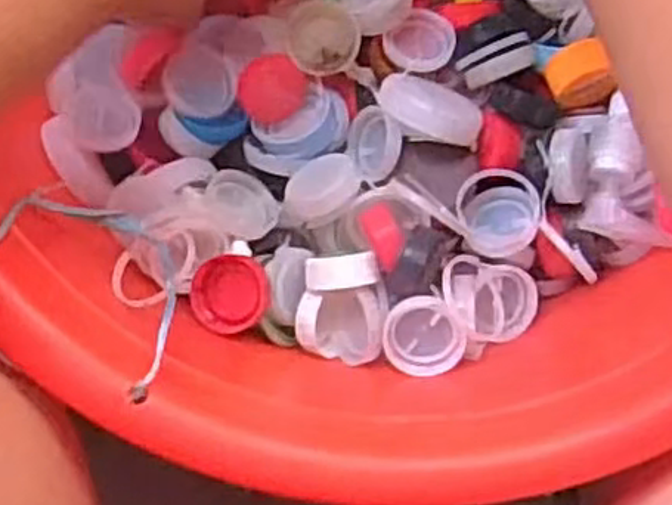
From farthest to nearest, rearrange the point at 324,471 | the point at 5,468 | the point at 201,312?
the point at 201,312
the point at 324,471
the point at 5,468

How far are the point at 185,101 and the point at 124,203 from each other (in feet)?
0.175

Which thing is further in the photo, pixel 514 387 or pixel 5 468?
pixel 514 387

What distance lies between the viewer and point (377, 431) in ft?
1.133

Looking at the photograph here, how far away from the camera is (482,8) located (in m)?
0.426

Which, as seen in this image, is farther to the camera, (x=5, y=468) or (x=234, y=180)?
(x=234, y=180)

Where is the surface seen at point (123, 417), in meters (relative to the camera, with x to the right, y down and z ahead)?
(-0.069, 0.053, 0.320)

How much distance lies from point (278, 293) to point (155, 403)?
0.265 ft

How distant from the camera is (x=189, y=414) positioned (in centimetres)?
32.8

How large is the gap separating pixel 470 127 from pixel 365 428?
138 millimetres

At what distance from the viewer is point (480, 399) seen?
0.386 m

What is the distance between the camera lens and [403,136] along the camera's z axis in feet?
1.304

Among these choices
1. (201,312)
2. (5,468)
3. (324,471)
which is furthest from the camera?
(201,312)

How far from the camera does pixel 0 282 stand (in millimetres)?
311

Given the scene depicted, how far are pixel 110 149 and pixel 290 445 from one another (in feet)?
0.491

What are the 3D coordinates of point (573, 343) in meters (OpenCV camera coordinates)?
(0.098, 0.037, 0.399)

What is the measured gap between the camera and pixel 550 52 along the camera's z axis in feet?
1.345

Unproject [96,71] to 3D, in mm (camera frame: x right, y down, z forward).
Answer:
(-102, -77, 408)

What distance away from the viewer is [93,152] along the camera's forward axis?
15.83 inches

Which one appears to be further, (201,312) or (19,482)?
(201,312)

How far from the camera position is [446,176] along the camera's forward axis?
40.4cm

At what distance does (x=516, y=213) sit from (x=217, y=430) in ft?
0.514

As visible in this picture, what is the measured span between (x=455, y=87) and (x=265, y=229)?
10.7 cm
